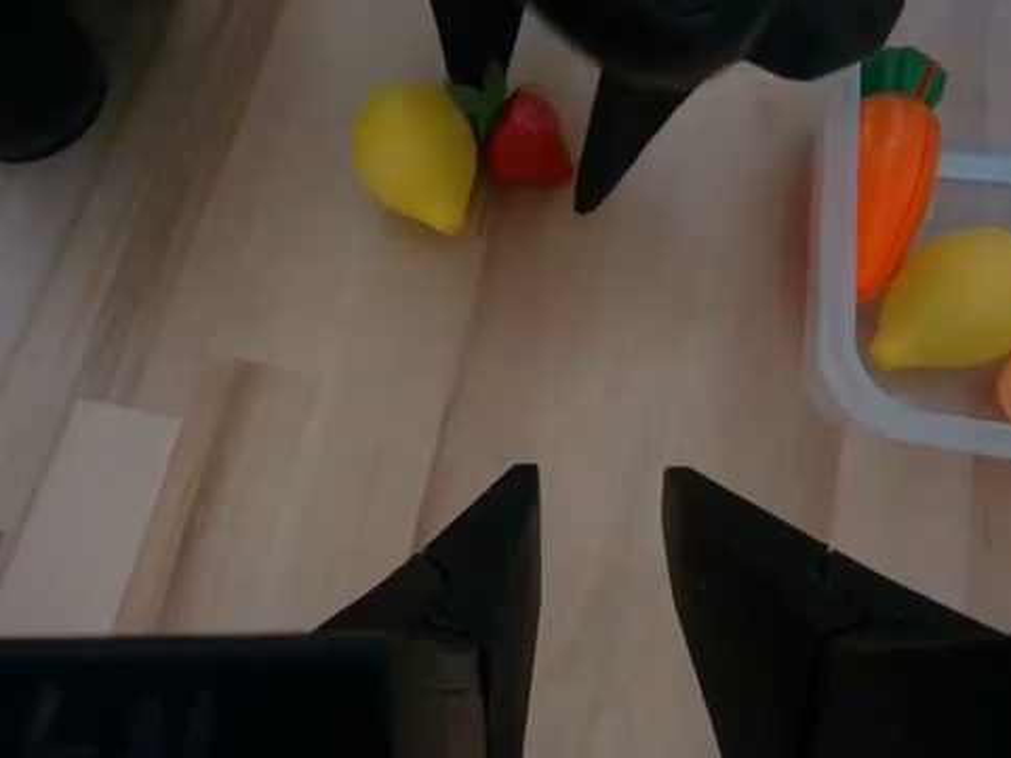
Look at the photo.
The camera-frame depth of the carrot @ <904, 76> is 23.7 cm.
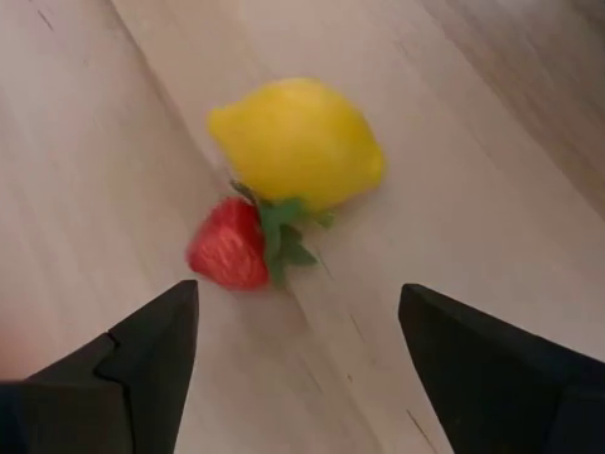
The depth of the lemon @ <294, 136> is 12.1 cm.
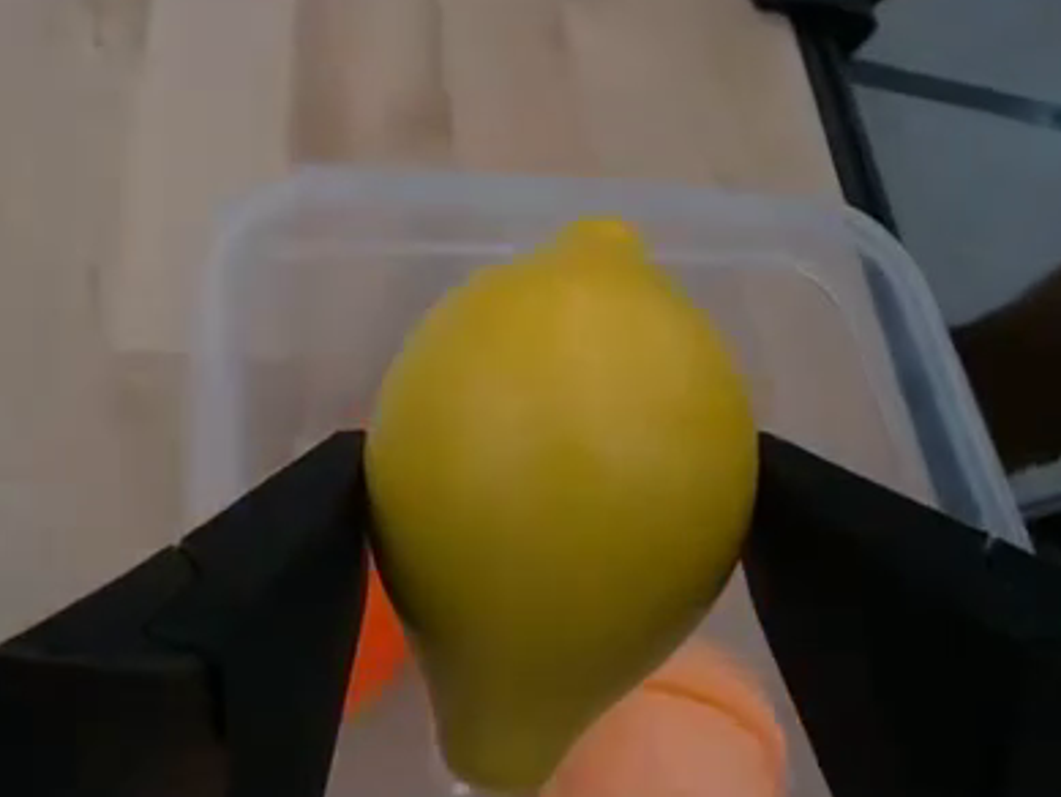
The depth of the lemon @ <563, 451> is 8.6 cm.
